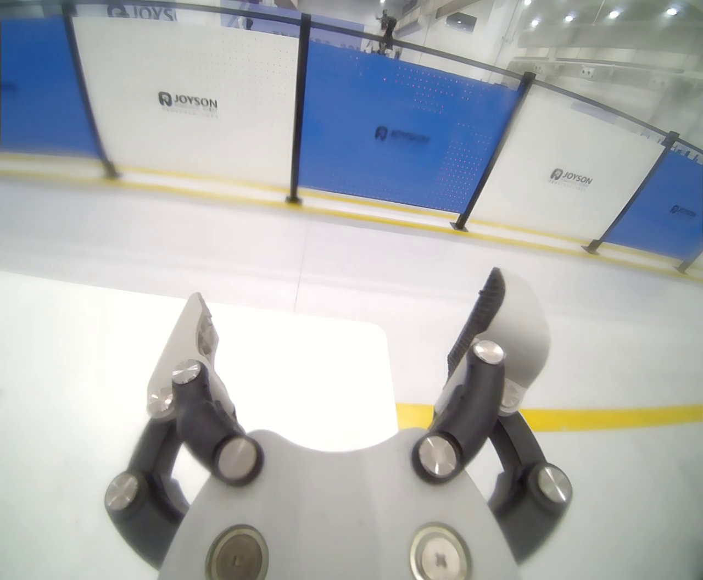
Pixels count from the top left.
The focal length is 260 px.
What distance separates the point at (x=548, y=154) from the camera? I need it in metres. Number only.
1.93

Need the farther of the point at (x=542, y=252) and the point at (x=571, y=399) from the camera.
point at (x=542, y=252)

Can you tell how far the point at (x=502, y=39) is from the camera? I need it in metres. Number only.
1.54

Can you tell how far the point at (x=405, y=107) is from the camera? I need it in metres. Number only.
1.73

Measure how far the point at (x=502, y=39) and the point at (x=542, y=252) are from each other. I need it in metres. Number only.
1.56

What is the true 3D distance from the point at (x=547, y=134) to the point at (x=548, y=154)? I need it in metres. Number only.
0.16

